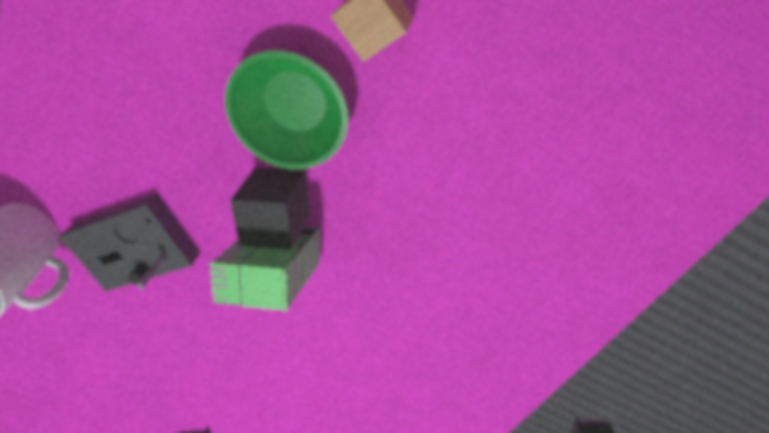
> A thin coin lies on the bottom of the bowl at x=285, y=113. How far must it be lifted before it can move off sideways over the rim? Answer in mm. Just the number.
24
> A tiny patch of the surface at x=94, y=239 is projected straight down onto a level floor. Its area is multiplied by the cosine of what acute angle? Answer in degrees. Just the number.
0
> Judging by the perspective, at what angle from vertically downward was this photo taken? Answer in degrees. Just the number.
35
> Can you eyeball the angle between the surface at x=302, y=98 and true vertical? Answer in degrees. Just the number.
90
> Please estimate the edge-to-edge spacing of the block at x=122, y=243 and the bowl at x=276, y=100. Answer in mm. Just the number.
134
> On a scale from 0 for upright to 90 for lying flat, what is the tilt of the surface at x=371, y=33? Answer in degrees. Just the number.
90
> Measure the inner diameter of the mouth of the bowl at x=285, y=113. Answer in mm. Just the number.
92
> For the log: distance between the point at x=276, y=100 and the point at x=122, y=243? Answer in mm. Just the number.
233
